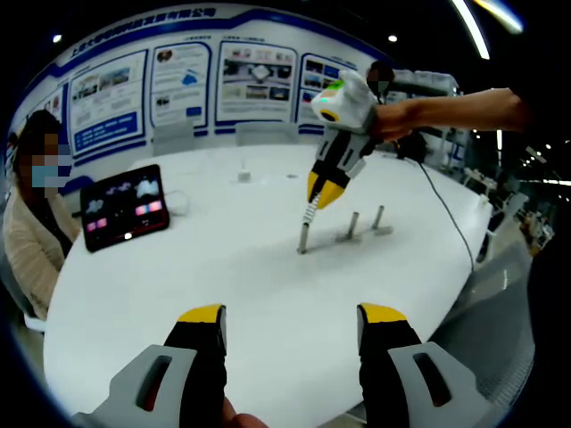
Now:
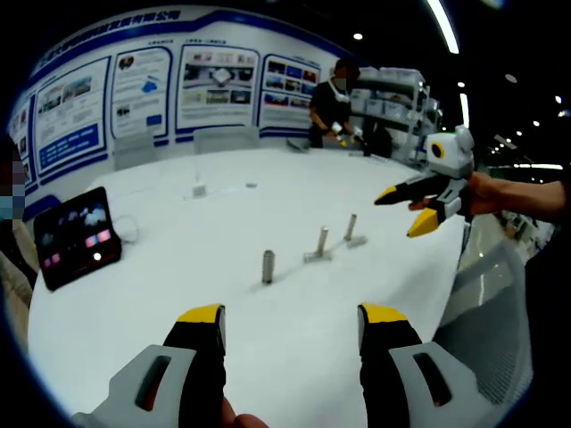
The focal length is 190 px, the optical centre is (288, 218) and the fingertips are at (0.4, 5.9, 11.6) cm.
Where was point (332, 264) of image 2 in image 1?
[360, 247]
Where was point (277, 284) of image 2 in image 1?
[311, 256]
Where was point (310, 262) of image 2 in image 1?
[341, 242]
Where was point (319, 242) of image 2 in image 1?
[350, 225]
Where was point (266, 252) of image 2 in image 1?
[304, 225]
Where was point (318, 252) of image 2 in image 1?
[348, 235]
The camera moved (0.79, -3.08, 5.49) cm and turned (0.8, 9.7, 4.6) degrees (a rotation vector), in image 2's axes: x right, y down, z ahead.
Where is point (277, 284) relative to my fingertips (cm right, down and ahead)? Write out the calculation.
Match in image 1: (311, 256)
Lens distortion: too large to triangulate
Depth: about 26.9 cm
Right of the camera: about -1.5 cm
Down from the camera: about 9.8 cm
Offset = (right, down, depth) - fingertips = (-1.5, 9.8, 26.9) - (0.4, 5.9, 11.6) = (-1.9, 3.9, 15.3) cm
If I closed now, would that point be between the fingertips? no
